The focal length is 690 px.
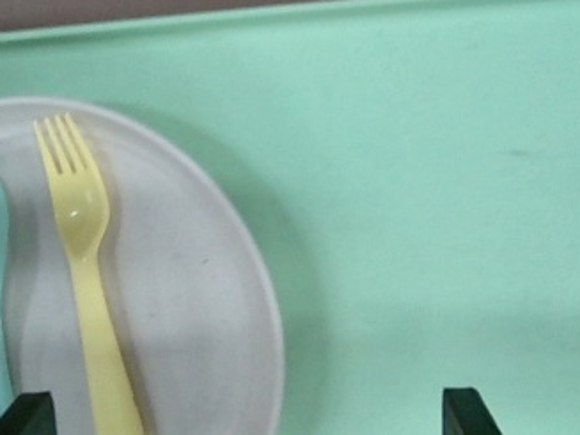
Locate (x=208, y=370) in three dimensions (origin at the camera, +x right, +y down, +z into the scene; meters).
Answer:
(-0.033, 0.061, 0.285)

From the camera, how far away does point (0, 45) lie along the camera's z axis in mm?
277

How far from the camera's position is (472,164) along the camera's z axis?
0.860ft

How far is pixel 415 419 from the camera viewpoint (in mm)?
279

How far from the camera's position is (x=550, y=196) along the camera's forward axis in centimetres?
25.9

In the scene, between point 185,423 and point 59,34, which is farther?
point 185,423

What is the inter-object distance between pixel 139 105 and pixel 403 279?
12.7 centimetres

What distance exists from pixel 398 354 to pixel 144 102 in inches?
5.65

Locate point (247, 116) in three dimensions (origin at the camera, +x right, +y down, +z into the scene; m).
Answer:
(-0.017, -0.041, 0.273)

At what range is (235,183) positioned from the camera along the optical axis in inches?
10.92

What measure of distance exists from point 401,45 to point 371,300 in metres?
0.10

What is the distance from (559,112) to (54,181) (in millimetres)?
199

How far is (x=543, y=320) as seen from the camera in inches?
10.49

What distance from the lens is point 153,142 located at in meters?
0.26

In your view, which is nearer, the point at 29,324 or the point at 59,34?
the point at 59,34

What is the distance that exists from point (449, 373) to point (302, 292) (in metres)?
0.07

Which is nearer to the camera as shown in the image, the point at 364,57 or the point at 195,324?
the point at 364,57

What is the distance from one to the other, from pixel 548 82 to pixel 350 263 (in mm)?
103

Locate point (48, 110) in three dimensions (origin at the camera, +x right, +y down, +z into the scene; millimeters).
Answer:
(-93, -41, 261)

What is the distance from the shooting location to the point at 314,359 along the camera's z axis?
0.927 feet

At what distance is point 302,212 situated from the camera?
0.28 m
